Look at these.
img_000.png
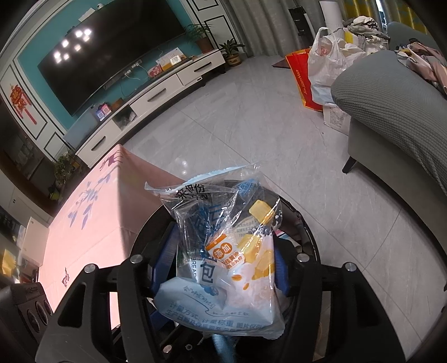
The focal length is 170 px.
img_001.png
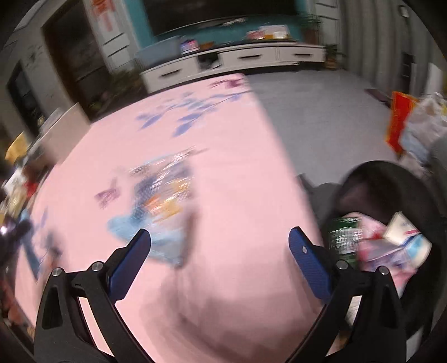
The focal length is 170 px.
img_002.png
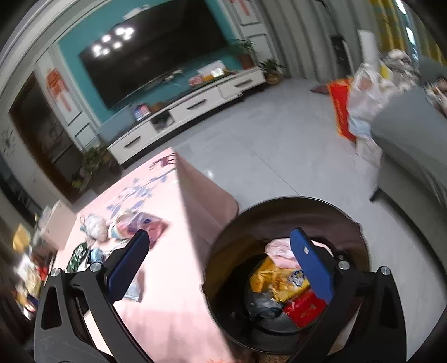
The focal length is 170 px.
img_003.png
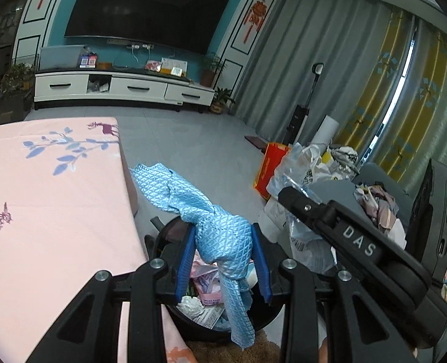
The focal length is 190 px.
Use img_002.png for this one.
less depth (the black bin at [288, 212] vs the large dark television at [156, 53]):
black bin
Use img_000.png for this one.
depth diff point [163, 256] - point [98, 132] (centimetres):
-135
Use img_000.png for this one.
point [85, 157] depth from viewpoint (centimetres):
147
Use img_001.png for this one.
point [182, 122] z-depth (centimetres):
30
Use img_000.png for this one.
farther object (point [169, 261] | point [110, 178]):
point [110, 178]
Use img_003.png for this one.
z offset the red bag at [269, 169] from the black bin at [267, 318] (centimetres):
93
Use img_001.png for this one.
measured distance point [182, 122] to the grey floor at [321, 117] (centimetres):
96
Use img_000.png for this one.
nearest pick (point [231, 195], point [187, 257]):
point [187, 257]
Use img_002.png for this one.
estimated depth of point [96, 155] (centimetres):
172
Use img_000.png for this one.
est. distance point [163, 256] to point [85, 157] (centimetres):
205
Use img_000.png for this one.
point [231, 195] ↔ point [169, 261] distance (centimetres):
6
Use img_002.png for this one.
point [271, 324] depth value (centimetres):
23
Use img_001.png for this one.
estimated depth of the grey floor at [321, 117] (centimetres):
89
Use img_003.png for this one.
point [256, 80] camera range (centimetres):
228
